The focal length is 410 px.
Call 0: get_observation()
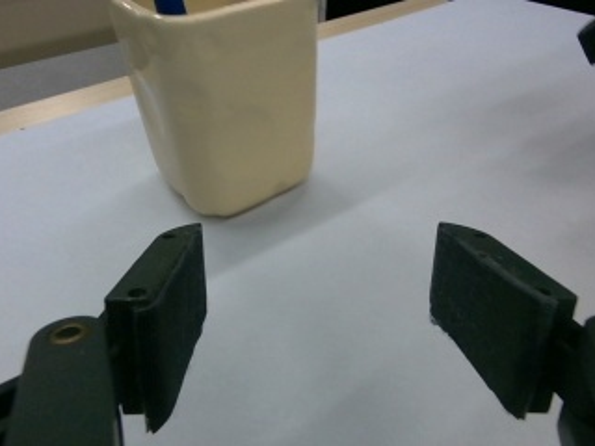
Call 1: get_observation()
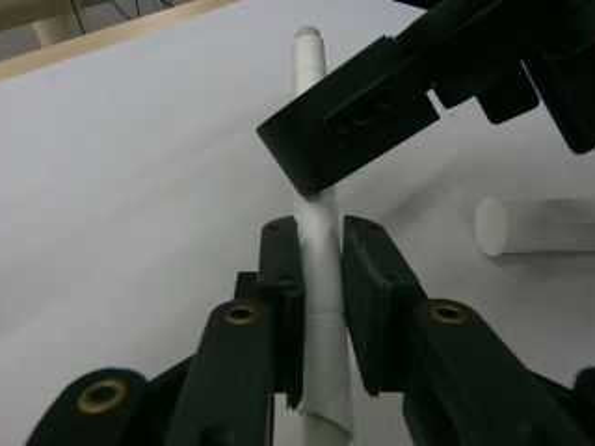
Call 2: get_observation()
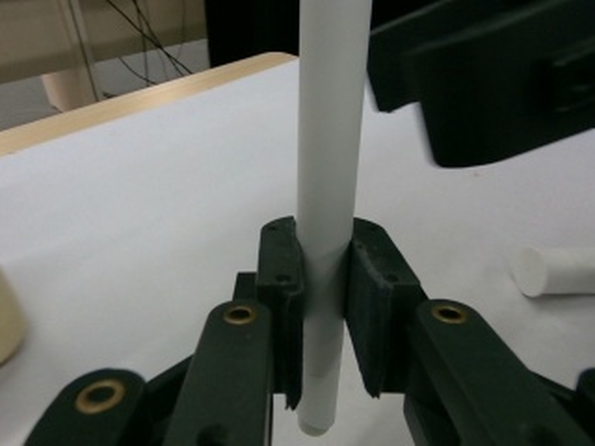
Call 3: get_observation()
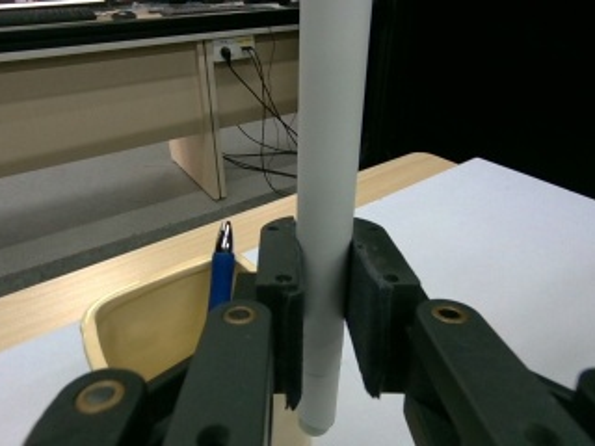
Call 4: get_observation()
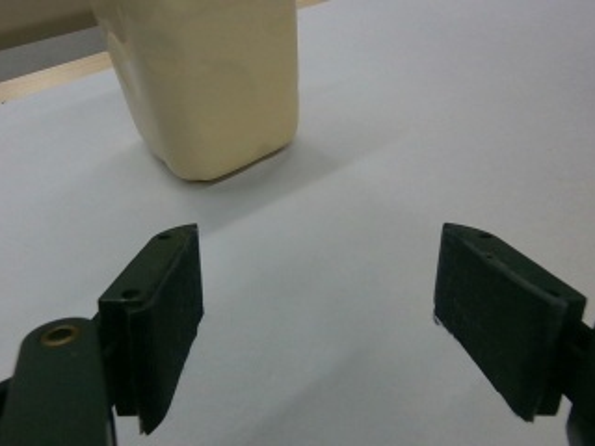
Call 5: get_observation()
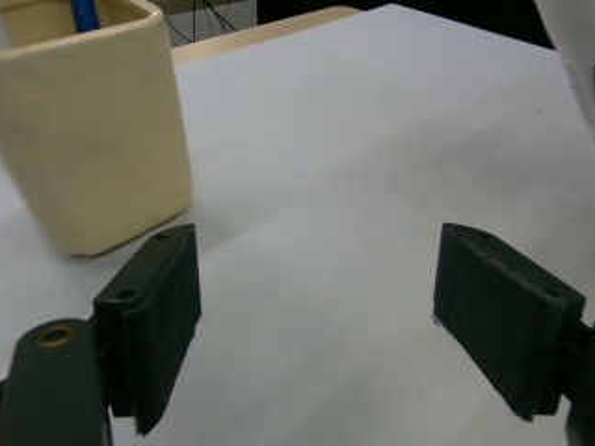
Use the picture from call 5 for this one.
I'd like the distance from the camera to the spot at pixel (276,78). 15.5 inches.
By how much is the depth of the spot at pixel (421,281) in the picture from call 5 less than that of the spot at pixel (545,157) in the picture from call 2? 5.2 inches.
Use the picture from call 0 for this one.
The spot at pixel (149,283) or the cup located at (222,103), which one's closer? The spot at pixel (149,283).
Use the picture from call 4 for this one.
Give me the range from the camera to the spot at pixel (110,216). 8.5 inches.
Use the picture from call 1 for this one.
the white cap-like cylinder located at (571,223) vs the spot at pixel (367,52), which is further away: The white cap-like cylinder located at (571,223).
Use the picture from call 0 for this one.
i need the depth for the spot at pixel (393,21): 19.6 inches.
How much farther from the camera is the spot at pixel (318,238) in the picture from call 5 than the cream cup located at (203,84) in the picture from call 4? 2.1 inches.
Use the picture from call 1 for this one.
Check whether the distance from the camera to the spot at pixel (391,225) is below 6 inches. Nope.
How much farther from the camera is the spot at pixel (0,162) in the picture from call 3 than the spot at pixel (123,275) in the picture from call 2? 42.7 inches.
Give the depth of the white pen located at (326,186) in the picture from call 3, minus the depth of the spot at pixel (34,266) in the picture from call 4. -4.2 inches.
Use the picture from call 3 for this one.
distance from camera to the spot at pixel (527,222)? 17.6 inches.
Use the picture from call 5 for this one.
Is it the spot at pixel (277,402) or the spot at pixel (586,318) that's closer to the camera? The spot at pixel (277,402).
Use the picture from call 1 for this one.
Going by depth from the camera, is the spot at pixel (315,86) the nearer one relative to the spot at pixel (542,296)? Yep.
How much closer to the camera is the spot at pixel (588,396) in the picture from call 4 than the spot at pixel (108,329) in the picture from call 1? 3.9 inches.
